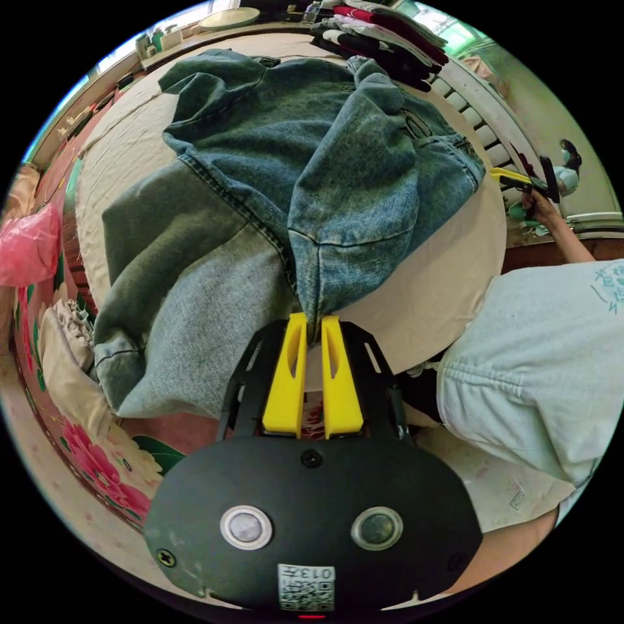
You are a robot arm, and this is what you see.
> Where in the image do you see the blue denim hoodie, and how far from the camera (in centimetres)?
273,175, 16.1 cm
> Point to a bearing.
Not in view.
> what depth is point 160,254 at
Roughly 12.9 cm.
